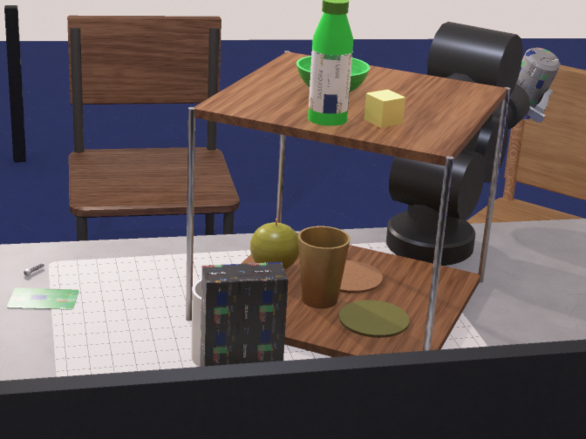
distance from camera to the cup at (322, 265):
138 centimetres
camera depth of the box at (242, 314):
118 centimetres
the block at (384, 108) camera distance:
124 centimetres
